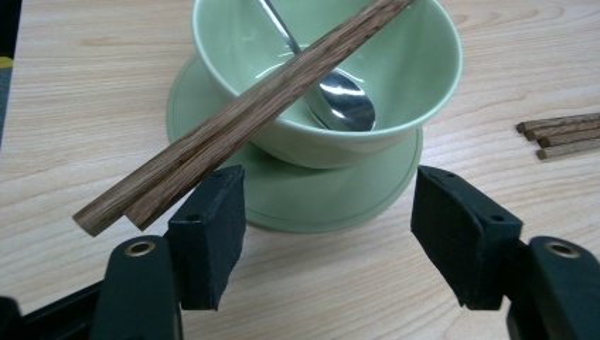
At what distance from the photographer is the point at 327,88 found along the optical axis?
167 millimetres

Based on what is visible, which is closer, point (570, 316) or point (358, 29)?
point (570, 316)

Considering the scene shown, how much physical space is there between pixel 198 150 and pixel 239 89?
9.2 centimetres

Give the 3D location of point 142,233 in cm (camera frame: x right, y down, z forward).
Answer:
(-7.6, 3.0, 14.7)

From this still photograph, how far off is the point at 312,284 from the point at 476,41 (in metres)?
0.246

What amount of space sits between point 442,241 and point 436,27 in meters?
0.118

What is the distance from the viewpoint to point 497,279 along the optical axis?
7.0cm

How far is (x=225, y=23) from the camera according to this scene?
0.505 ft

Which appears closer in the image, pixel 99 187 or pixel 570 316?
pixel 570 316

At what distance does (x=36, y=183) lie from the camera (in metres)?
0.154

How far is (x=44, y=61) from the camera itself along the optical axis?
7.44 inches

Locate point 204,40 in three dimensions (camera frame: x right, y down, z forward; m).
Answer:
(-0.040, -0.054, 0.127)

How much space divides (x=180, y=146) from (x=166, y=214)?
0.231 ft

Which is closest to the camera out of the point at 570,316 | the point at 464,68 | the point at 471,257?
the point at 570,316

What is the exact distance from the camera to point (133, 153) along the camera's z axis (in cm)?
16.9

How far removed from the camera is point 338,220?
16.4 centimetres

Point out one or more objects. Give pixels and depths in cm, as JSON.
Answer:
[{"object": "bowl", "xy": [425, 91], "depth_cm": 15.2}]

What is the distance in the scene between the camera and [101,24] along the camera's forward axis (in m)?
0.210
